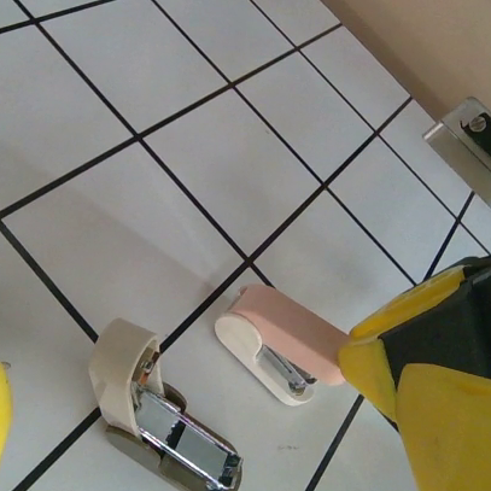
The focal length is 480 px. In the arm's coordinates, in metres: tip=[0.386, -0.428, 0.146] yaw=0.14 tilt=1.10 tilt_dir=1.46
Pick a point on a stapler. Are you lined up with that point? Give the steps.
Stapler: pixel (169, 433)
Spot straight below the gripper: (58, 456)
Offset right in the picture ≈ 0.040 m
Offset up in the picture ≈ 0.009 m
Picture right, in the arm's axes = (cos(yaw), sin(yaw)) = (cos(0.14), sin(0.14)) = (0.990, 0.140)
Picture up, in the arm's axes = (-sin(yaw), cos(yaw)) = (-0.140, 0.990)
Move = offset right × picture right + offset up × picture up = 0.040 × (0.990, 0.140) + 0.009 × (-0.140, 0.990) = (0.038, 0.015) m
Goal = tip + move = (0.386, -0.428) + (0.038, 0.015) = (0.424, -0.413) m
Length of the move = √(0.038² + 0.015²) = 0.041 m
Lined up (within 0.02 m)? 0.041 ≥ 0.02, so no
